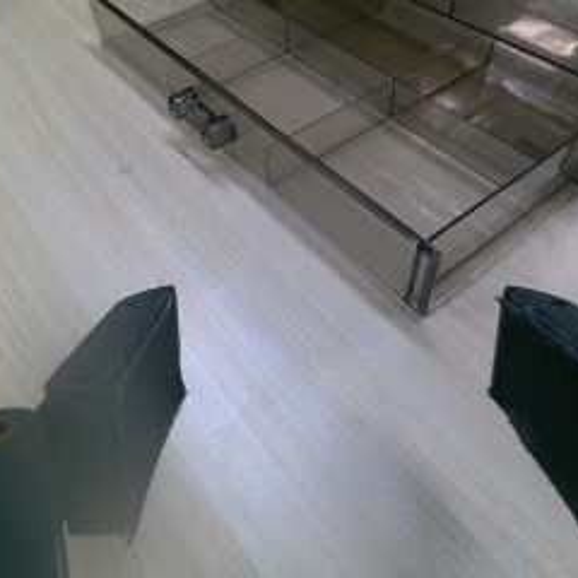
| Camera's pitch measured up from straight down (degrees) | 39 |
